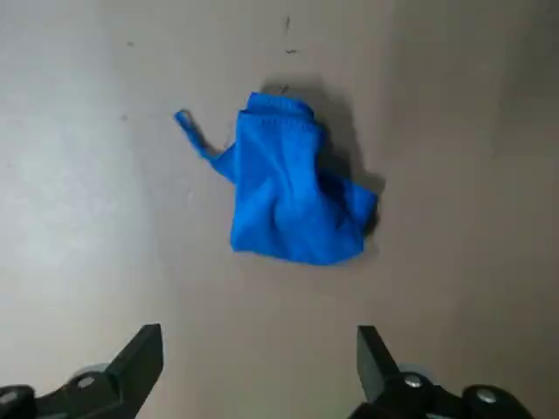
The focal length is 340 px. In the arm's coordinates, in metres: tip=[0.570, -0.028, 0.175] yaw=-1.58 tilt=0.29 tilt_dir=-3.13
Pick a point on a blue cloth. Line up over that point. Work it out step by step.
Blue cloth: at (293, 196)
Going straight down, the gripper lands at: (269, 212)
Offset right in the image ≈ 0.019 m
Offset up in the image ≈ 0.015 m
Image right, in the arm's axes = (cos(yaw), sin(yaw)) = (cos(-1.58), sin(-1.58)) = (-0.009, -1.000)
Image up, in the arm's axes = (-sin(yaw), cos(yaw)) = (1.000, -0.009)
Move = offset right × image right + offset up × image up = 0.019 × (-0.009, -1.000) + 0.015 × (1.000, -0.009) = (0.015, -0.019) m
Goal = tip + move = (0.570, -0.028) + (0.015, -0.019) = (0.585, -0.047) m
Length of the move = √(0.015² + (-0.019)²) = 0.024 m
Lined up to begin with (within 0.02 m)? 0.024 ≥ 0.02, so no
